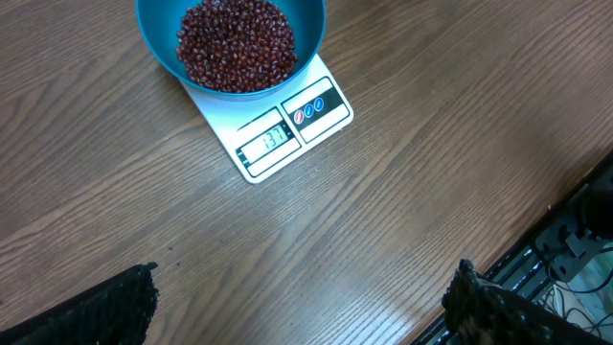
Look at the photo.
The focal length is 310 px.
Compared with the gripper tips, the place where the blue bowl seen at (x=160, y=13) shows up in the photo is higher.
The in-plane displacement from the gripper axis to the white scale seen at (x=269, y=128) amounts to 1.7 inches left and 1.5 inches down.
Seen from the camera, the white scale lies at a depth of 14.0 inches.
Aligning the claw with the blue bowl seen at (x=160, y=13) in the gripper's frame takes 5.6 inches left and 3.1 inches up.
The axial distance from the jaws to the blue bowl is 10.4 inches.
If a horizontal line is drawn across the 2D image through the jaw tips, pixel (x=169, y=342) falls below it.
